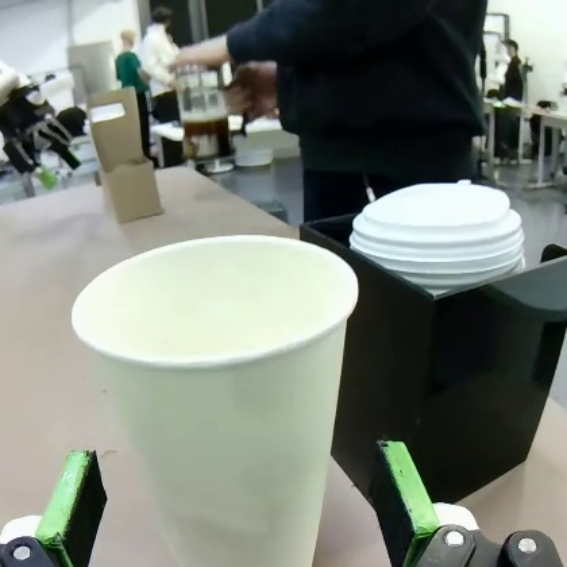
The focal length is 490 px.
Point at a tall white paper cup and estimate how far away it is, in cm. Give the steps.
Position in the image: (215, 334)
Endpoints: (187, 242), (316, 533)
Size in pixels = sqrt((316 - 187)^2 + (533 - 242)^2) = 318 px
Real size ≈ 12.2 cm
Distance from the camera = focal length * real size / size in pixels = 490 * 12.2 / 318 = 18.8 cm
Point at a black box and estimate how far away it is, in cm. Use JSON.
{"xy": [450, 371], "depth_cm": 19.5}
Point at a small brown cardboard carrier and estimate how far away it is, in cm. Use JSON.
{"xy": [128, 181], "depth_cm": 79.3}
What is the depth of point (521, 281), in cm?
18.7
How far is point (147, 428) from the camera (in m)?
0.135
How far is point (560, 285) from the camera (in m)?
0.201
